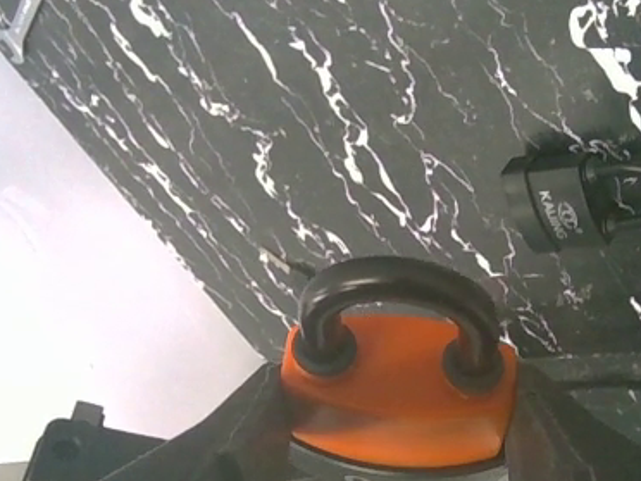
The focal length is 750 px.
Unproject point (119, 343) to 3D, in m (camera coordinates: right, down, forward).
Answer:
(-0.218, 0.115, 0.851)

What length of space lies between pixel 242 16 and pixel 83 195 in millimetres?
418

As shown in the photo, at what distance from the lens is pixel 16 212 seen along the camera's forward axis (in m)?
0.819

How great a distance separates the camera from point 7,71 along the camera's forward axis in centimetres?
79.6

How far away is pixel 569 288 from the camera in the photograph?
46.3cm

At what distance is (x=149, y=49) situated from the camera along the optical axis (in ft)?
1.971

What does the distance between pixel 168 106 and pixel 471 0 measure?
1.072 ft

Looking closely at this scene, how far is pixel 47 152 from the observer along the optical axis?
33.17 inches

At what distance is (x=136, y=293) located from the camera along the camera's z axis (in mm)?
871

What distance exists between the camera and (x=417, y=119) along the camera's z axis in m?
0.459

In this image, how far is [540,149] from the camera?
40.9cm

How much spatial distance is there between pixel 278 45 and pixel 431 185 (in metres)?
0.135

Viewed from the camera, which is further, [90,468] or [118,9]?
[118,9]

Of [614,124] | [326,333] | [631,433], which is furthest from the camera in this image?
[631,433]

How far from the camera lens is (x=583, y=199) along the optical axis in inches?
14.90

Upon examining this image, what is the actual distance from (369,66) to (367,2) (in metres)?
0.041

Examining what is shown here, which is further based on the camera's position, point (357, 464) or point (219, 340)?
point (219, 340)

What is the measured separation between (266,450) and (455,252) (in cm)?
41.3

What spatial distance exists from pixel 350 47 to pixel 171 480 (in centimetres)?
39.8

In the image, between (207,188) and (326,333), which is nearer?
(326,333)

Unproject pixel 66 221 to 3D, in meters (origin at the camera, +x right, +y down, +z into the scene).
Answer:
(-0.270, -0.019, 0.845)

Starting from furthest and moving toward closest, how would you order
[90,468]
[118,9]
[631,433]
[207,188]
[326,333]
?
[207,188], [118,9], [631,433], [90,468], [326,333]

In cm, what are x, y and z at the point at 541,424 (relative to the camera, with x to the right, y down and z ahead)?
(3.2, 2.7, 10.4)
